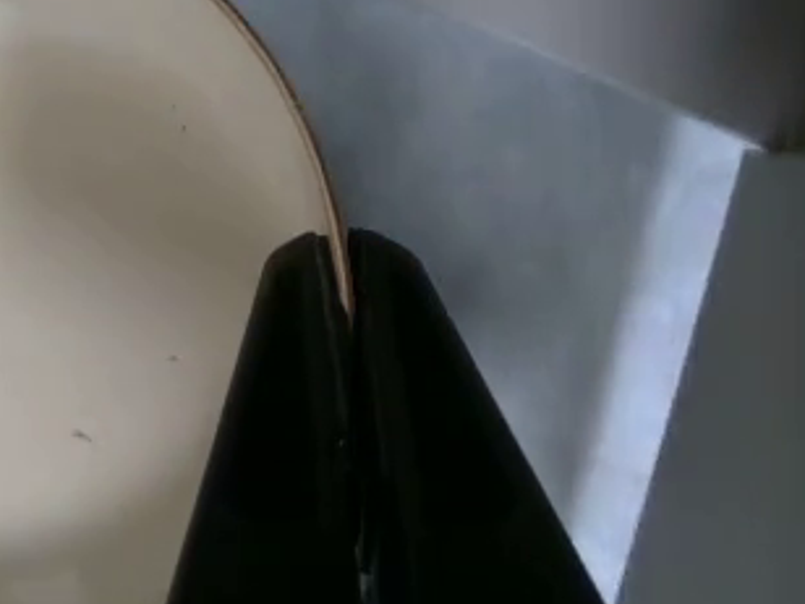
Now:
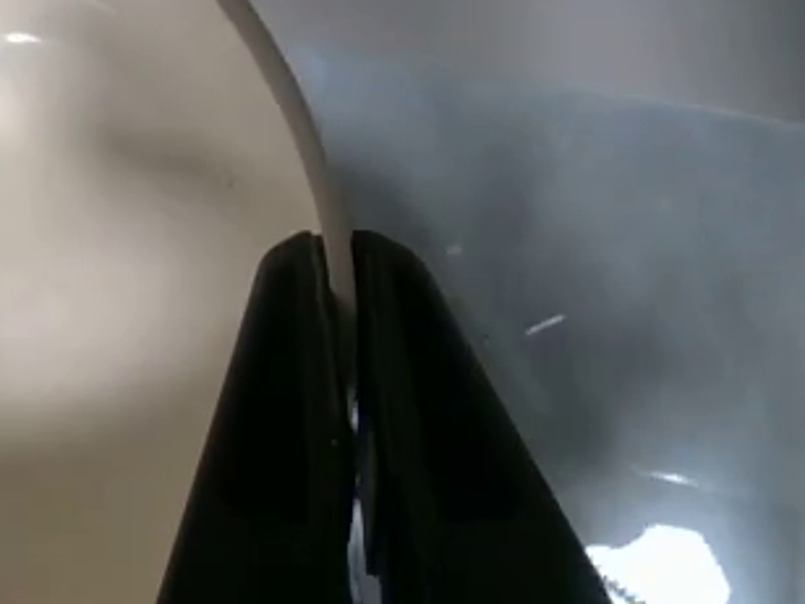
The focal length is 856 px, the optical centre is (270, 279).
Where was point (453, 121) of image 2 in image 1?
[335, 37]
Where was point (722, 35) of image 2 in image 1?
[607, 2]
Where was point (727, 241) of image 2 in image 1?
[562, 197]
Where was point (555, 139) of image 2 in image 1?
[428, 74]
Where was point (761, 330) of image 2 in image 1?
[576, 282]
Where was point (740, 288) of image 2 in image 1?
[565, 242]
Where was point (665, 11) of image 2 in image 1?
out of view
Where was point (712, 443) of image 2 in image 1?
[516, 378]
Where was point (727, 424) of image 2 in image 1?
[532, 363]
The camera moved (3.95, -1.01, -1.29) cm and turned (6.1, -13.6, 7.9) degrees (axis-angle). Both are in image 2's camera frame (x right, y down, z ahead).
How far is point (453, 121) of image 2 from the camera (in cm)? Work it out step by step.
Same point in image 1: (335, 37)
Lens distortion: small
Corrected for the turn = (335, 37) rotated by (-6.1, 13.6, -7.9) degrees = (513, 104)
Shift in x = 513 - 453 = 60 px
Pixels from centre = 513 - 270 = 243 px
Depth = (focal length * move right - pixels from centre * move ahead) / shift = (856 * 3.95 - 243 * (-1.29)) / 60 = (3381.2 - (-313.47)) / 60 = 3694.67 / 60 = 61.6 cm
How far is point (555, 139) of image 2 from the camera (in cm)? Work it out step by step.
Same point in image 1: (428, 74)
Lens distortion: small
Corrected for the turn = (428, 74) rotated by (-6.1, 13.6, -7.9) degrees = (620, 122)
Shift in x = 620 - 555 = 65 px
Pixels from centre = 620 - 270 = 350 px
Depth = (focal length * move right - pixels from centre * move ahead) / shift = (856 * 3.95 - 350 * (-1.29)) / 65 = (3381.2 - (-451.5)) / 65 = 3832.7 / 65 = 59.0 cm
